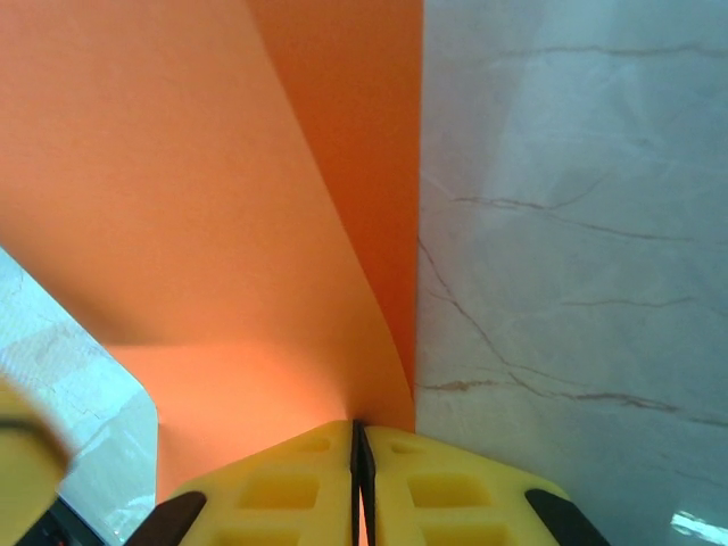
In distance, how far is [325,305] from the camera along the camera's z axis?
0.257 feet

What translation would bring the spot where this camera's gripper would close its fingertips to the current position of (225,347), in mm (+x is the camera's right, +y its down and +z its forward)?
(-32, -19, 8)

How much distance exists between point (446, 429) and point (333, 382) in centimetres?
2.3

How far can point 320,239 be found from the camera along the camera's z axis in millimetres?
72

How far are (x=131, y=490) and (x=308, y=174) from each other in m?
0.229

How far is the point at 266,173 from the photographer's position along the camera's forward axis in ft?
0.236

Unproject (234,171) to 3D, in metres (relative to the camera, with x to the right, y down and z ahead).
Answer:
(-0.021, -0.017, 0.075)

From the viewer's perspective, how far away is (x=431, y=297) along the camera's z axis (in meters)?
0.068

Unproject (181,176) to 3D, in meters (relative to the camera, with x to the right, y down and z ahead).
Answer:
(-0.033, -0.018, 0.084)

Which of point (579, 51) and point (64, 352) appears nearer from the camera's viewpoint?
point (579, 51)

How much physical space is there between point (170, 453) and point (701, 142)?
0.164m

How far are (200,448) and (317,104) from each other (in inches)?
4.46

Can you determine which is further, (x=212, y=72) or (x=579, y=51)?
(x=212, y=72)

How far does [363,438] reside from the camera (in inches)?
3.18

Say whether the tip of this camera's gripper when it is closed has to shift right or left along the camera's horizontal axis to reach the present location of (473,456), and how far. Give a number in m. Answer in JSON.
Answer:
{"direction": "right", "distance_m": 0.017}

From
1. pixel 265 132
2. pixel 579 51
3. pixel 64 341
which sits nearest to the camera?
pixel 579 51

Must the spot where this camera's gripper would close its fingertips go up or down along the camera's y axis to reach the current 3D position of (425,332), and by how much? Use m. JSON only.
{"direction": "up", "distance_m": 0.026}

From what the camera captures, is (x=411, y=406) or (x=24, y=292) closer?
(x=411, y=406)

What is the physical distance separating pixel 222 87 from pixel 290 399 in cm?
6.4

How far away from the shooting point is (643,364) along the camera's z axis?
0.053 metres

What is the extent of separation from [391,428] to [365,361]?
0.050 feet

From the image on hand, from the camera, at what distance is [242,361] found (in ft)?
0.329

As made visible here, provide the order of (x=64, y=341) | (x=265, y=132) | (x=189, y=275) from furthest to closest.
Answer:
(x=64, y=341) > (x=189, y=275) > (x=265, y=132)

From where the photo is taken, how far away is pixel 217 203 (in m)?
0.081

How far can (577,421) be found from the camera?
6.2 centimetres

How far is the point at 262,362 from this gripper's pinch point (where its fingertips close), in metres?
0.028

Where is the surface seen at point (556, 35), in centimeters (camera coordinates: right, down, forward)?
(2.0, -2.4, 4.5)
